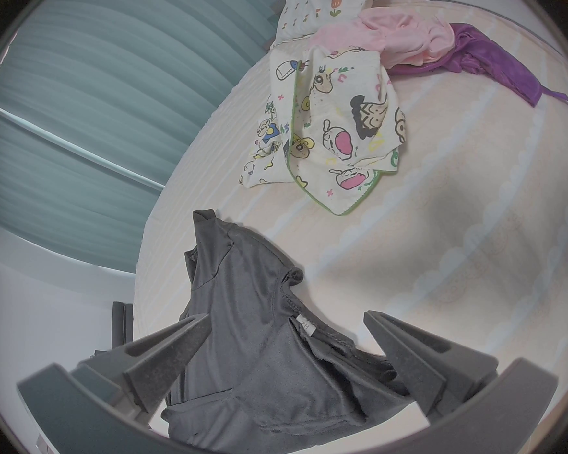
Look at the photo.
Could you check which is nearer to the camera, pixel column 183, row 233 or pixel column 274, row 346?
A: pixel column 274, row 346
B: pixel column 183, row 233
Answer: A
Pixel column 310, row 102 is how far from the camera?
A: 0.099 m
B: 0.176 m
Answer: B
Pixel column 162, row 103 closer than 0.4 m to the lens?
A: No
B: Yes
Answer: A
